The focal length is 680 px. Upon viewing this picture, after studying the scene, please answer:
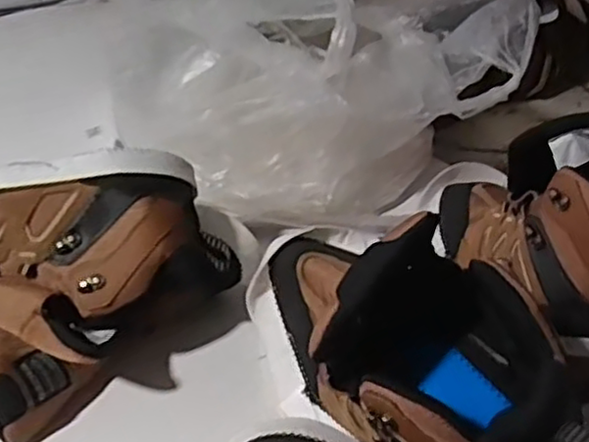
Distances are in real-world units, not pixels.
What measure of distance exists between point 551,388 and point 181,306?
1.261ft

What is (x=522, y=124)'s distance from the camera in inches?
39.34

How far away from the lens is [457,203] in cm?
61.3

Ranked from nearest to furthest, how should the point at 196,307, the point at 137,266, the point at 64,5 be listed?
the point at 137,266
the point at 196,307
the point at 64,5

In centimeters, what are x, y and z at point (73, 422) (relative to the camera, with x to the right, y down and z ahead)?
(-16.7, 16.2, 59.2)

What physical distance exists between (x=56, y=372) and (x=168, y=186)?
0.165 m

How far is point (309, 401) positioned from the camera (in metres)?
0.503

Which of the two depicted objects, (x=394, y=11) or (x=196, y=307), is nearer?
(x=196, y=307)

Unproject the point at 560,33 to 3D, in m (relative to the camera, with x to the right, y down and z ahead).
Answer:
(0.434, -0.309, 1.068)

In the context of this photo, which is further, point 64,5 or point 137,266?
point 64,5

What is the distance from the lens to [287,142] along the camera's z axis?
72.7 cm

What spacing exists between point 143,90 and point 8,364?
37.2cm

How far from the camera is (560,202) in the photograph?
454 mm

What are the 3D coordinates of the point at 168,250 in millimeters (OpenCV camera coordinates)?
(-91, 24, 566)

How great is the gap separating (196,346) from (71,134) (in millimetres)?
399

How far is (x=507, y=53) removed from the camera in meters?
0.659

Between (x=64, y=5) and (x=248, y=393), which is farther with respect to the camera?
(x=64, y=5)

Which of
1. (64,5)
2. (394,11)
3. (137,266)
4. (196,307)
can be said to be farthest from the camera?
(64,5)

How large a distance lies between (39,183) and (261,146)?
228 millimetres

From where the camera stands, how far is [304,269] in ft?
1.680

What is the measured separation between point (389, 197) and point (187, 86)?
239 mm

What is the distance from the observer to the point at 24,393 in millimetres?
557

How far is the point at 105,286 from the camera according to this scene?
0.556 metres
